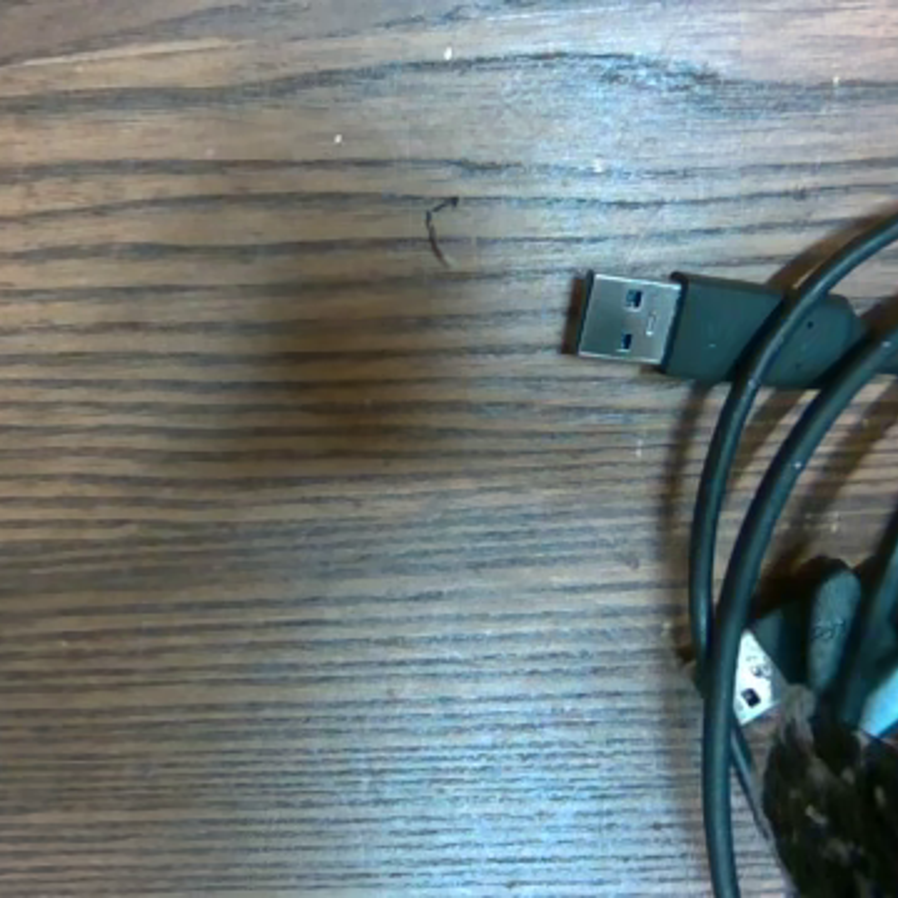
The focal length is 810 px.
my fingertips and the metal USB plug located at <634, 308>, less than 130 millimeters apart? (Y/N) Y.
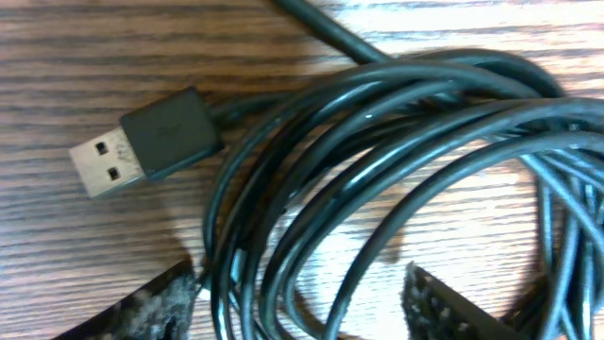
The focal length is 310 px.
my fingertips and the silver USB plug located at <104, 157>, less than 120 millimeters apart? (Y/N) Y.
